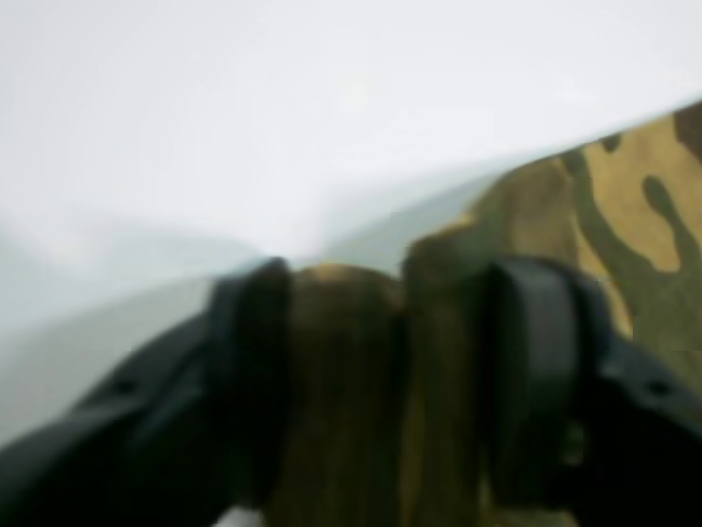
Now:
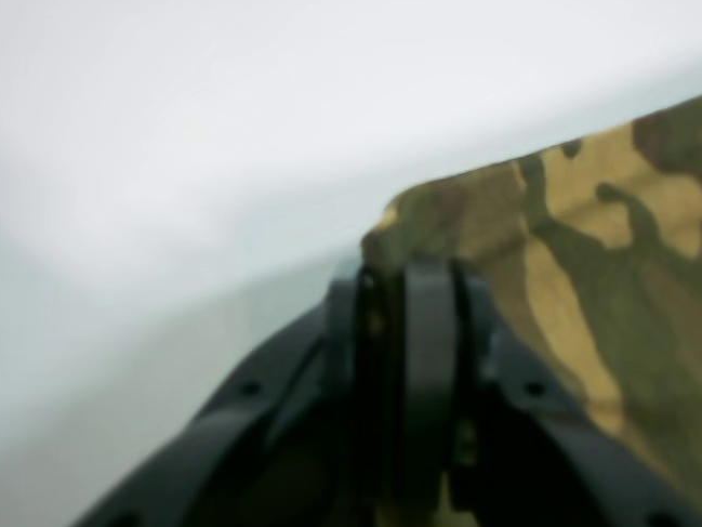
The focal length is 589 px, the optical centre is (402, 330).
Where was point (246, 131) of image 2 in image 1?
[99, 7]
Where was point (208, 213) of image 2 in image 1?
[35, 131]
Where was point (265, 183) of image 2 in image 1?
[128, 92]
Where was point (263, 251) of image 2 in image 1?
[122, 197]
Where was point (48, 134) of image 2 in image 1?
out of view
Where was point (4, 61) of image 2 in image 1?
out of view
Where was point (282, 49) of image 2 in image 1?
out of view
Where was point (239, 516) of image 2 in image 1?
on the gripper
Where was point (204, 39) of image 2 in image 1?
out of view
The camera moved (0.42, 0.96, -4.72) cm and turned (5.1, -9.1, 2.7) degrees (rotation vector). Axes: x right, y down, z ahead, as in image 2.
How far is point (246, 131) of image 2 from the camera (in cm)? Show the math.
Match in image 1: (99, 7)
Lens distortion: small
With the camera's turn undone = (99, 7) rotated by (-5.1, 9.1, -2.7) degrees = (207, 101)
Parallax in x = 207 − 246 = -39 px
Pixels from centre = 207 − 402 = -195 px
Depth = (focal length × move right − pixels from centre × move ahead) / parallax = (589 × 0.42 − (-195) × (-4.72)) / (-39) = (247.38 − 920.4) / (-39) = -673.02 / (-39) = 17.3 cm
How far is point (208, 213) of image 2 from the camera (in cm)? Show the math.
Match in image 1: (35, 131)
Lens distortion: small
With the camera's turn undone = (35, 131) rotated by (-5.1, 9.1, -2.7) degrees = (154, 215)
Parallax in x = 154 − 208 = -54 px
Pixels from centre = 154 − 402 = -248 px
Depth = (focal length × move right − pixels from centre × move ahead) / parallax = (589 × 0.42 − (-248) × (-4.72)) / (-54) = (247.38 − 1170.56) / (-54) = -923.18 / (-54) = 17.1 cm
